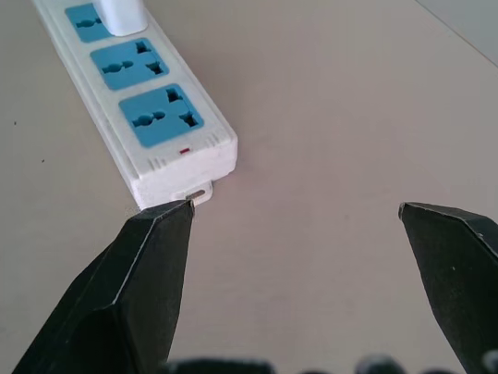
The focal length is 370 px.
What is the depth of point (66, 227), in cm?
18.9
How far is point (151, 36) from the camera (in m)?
0.218
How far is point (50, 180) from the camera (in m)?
0.201
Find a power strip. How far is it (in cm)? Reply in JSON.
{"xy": [171, 141], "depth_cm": 18.0}
